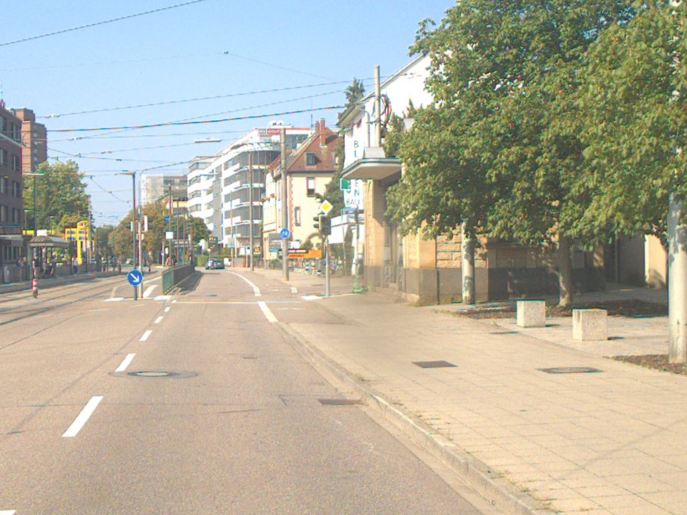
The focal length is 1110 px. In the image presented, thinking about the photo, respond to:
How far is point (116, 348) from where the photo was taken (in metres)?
19.8

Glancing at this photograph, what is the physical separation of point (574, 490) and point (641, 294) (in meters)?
25.6

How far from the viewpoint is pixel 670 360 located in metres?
16.4

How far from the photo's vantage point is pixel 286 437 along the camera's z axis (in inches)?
397

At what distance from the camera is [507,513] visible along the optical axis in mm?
7190

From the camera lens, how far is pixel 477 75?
86.9 feet

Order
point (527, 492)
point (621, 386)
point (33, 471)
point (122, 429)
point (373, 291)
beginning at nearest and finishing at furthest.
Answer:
point (527, 492) < point (33, 471) < point (122, 429) < point (621, 386) < point (373, 291)

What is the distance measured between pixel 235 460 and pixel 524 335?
42.4ft

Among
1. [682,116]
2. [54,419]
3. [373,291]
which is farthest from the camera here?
[373,291]

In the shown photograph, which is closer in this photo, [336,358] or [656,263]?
[336,358]

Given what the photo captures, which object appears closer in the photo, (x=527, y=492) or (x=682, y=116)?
(x=527, y=492)

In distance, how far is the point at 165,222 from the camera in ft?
173

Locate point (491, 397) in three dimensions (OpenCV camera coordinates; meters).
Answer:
(1.57, 1.43, 12.09)

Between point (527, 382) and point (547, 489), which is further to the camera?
point (527, 382)

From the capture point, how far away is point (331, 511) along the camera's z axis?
280 inches

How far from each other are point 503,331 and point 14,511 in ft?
53.0

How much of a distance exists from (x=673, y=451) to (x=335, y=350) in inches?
419

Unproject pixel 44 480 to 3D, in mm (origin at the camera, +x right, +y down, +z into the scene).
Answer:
(-2121, 1514, 7786)

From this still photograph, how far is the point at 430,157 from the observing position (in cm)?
2611

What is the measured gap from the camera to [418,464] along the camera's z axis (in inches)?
348

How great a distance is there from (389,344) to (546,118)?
291 inches

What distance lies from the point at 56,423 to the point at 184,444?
6.53 ft

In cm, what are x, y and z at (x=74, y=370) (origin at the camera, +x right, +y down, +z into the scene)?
(-391, 157, 1599)
